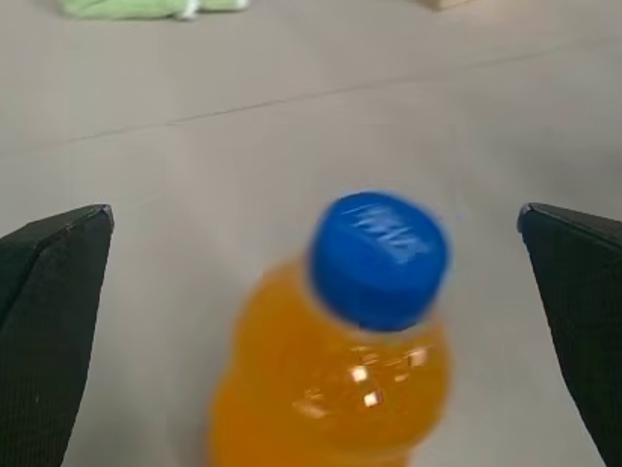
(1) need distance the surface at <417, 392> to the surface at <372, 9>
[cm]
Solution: 44.5 centimetres
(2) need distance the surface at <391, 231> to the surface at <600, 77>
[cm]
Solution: 46.2 centimetres
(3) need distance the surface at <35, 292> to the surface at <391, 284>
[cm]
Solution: 4.9 centimetres
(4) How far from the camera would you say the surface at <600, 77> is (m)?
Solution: 0.483 metres
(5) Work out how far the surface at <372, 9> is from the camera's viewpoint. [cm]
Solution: 50.9 centimetres
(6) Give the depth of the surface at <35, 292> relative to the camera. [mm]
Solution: 69 millimetres
